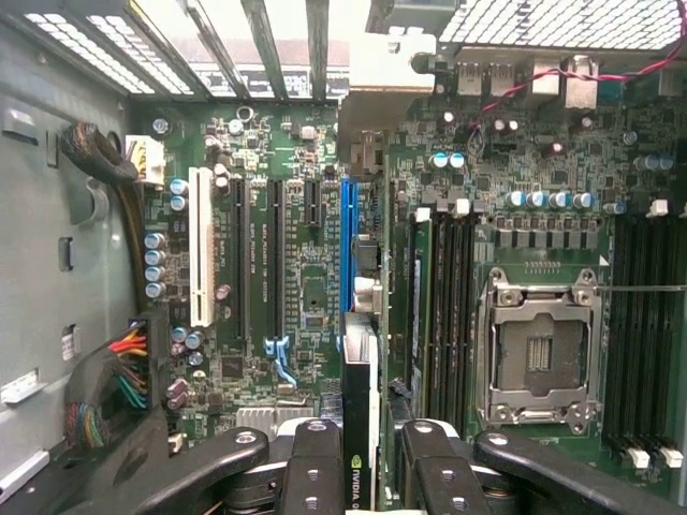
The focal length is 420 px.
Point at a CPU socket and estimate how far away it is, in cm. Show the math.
Location: (538, 332)
Opposite edges: (536, 423), (540, 285)
Apparent size = sqrt((540 - 536)^2 + (423 - 285)^2) = 138 px
Real size: about 8.3 cm
Distance from the camera = focal length * real size / apparent size = 420 * 8.3 / 138 = 25.3 cm
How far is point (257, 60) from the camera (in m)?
0.186
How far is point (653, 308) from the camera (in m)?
0.251
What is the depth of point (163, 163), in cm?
23.0
